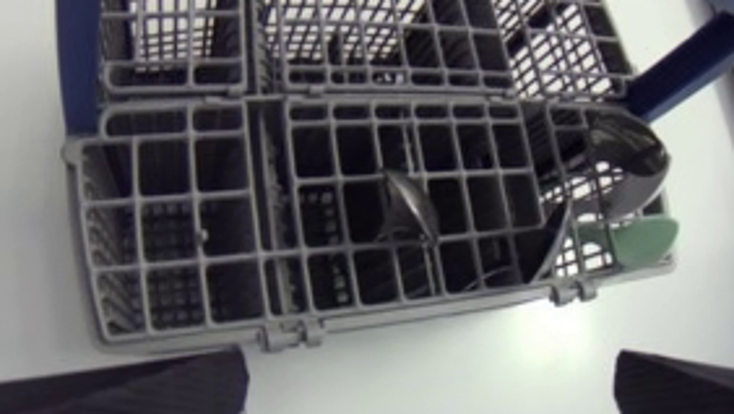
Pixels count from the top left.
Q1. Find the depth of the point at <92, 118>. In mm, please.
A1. 158 millimetres

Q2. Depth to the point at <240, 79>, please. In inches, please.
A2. 7.2 inches

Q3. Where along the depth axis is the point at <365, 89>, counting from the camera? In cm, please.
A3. 19.5 centimetres

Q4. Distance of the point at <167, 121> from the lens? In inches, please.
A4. 6.9 inches

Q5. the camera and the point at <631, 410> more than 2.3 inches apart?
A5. yes

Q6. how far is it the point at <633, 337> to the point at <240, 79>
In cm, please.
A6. 29.5 centimetres

